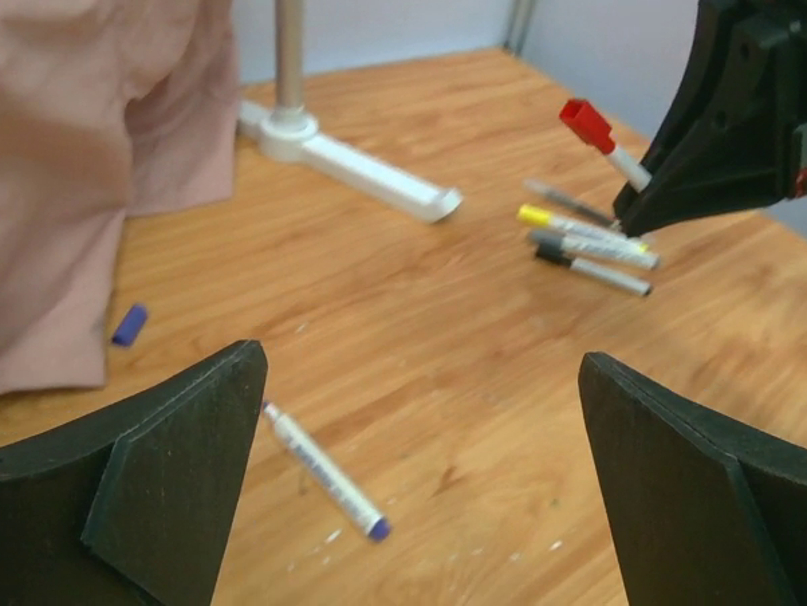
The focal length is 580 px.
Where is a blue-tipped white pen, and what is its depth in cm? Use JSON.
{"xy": [294, 437], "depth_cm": 34.0}
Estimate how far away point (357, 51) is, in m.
0.751
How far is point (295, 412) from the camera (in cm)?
36.2
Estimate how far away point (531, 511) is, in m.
0.340
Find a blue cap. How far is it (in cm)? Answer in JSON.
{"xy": [132, 323], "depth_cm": 38.1}
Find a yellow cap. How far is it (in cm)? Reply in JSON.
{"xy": [534, 216], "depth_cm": 54.6}
